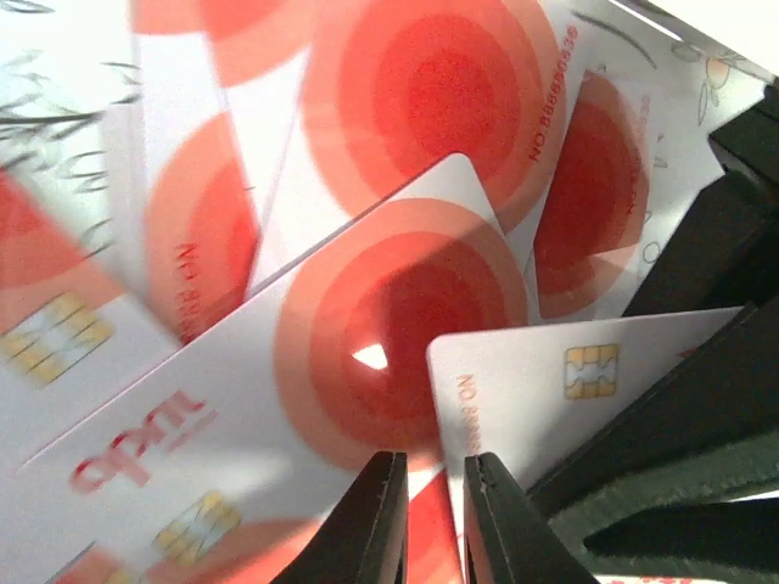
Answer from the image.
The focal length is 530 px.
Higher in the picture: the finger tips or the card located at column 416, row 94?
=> the card located at column 416, row 94
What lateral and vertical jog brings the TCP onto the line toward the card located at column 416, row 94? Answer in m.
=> left 0.004, up 0.064
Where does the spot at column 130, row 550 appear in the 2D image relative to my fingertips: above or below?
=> below
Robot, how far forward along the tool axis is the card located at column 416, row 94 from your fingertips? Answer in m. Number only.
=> 0.026
